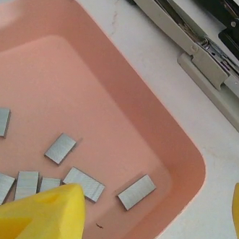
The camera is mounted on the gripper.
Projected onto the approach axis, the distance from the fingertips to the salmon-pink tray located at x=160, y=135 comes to 10.6 cm.
